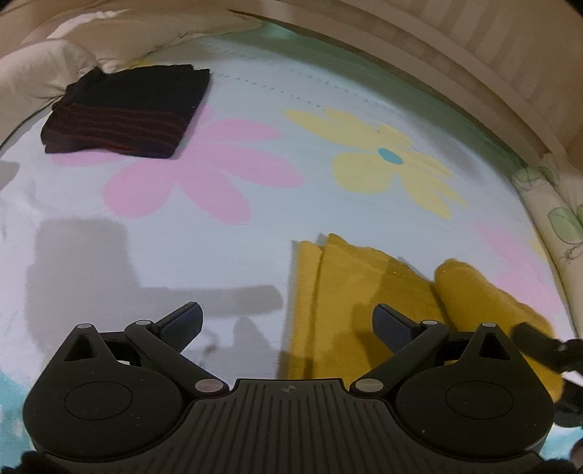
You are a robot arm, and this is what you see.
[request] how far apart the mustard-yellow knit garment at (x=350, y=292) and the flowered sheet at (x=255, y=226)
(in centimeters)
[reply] 9.8 centimeters
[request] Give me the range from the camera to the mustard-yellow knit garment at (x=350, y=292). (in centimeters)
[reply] 21.7 centimeters
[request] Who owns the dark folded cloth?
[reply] I can't tell who owns it from a photo.
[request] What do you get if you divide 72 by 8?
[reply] Nine
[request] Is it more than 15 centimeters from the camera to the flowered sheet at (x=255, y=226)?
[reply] Yes
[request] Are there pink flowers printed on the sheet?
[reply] Yes, there are large pink flowers printed on it.
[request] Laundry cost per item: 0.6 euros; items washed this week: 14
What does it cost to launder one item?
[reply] It costs 0.6 euros per item.
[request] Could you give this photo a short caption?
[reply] A black gripper reaches toward mustard-yellow fabric lying on a flower-patterned sheet.
